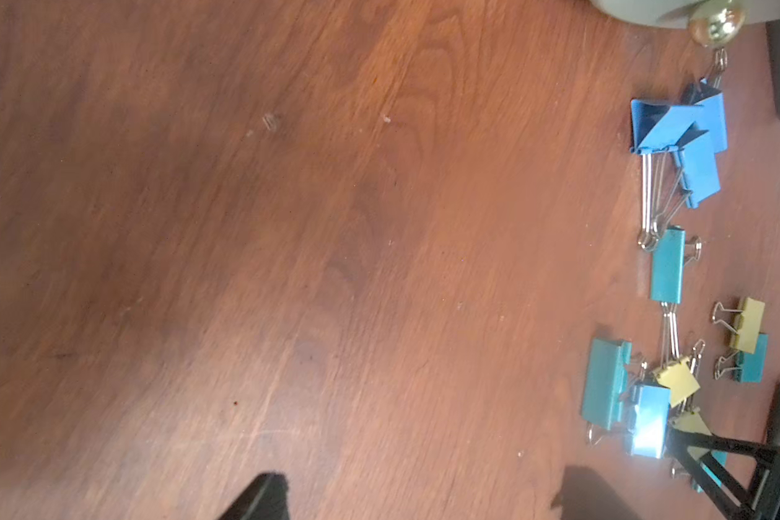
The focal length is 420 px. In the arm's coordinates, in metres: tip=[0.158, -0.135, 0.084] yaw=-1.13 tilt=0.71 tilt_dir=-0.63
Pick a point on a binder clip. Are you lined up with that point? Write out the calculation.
Binder clip: pixel (749, 315)
Where the gripper would land if lowered straight down: (307, 364)
Gap right in the picture ≈ 0.441 m
Gap up in the picture ≈ -0.063 m (measured in the arm's xy plane; from this camera angle, the point appears above the landing spot)
Picture right, in the arm's axes = (cos(yaw), sin(yaw)) = (cos(-1.13), sin(-1.13)) = (0.427, -0.904)
Picture up, in the arm's axes = (-sin(yaw), cos(yaw)) = (0.904, 0.427)
Move = gap right × picture right + gap up × picture up = 0.441 × (0.427, -0.904) + (-0.063) × (0.904, 0.427) = (0.131, -0.426) m
New position = tip + move = (0.158, -0.135) + (0.131, -0.426) = (0.289, -0.561) m
Distance to move = √(0.131² + (-0.426)²) = 0.446 m
Lined up (within 0.02 m)? 0.446 ≥ 0.02, so no
